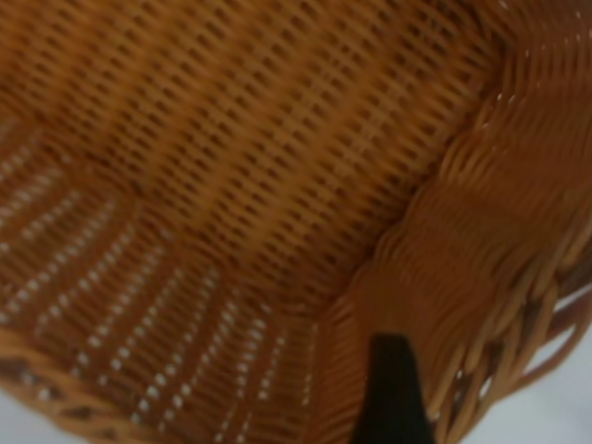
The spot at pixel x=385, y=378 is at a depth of 105 mm.
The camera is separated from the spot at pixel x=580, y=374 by 256 mm.
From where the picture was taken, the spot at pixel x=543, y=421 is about 262 mm away.
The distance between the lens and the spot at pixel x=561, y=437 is 262 mm.
